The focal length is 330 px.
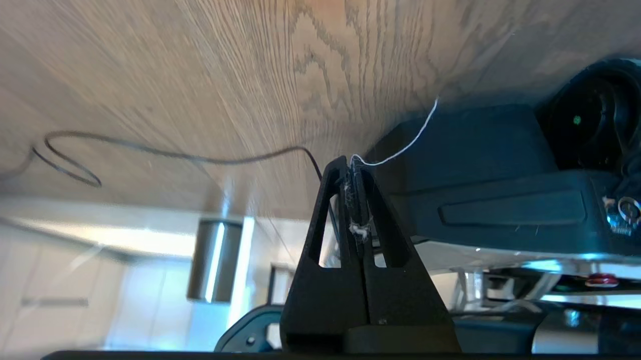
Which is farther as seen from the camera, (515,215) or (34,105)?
(34,105)

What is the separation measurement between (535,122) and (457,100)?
0.12m

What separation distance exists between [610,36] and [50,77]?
780 millimetres

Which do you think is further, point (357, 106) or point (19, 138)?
point (19, 138)

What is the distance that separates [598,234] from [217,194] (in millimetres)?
957

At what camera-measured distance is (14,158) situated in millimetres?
885

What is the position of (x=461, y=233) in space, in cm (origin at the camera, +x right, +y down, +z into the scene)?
(14.7, 5.0, 33.8)

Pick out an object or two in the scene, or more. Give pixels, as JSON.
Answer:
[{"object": "thin cable", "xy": [150, 150]}]

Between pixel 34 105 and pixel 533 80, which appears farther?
pixel 34 105

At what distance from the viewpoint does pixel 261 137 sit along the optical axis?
650 millimetres

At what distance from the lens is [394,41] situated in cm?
38.9

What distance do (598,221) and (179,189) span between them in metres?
1.02

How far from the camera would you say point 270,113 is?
1.857 ft

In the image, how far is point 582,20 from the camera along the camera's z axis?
1.107 feet

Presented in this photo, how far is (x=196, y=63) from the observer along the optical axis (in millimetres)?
457

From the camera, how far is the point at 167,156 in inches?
30.92

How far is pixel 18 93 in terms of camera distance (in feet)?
1.89

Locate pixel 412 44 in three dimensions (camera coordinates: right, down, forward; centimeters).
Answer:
(11.0, -17.1, 39.0)
